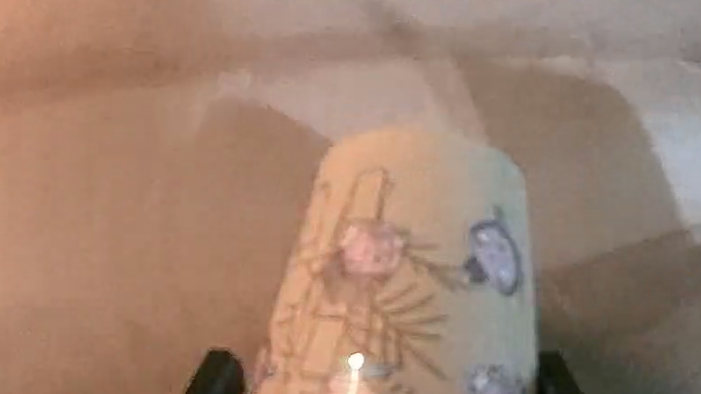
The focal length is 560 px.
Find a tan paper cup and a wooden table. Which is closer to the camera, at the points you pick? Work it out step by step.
Tan paper cup: pixel (401, 346), depth ≈ 9.0 cm
Wooden table: pixel (23, 49), depth ≈ 16.1 cm
Compare the depths: 9.0 < 16.1
Answer: tan paper cup
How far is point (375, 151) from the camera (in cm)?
11.5
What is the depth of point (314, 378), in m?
0.090
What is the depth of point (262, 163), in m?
0.178
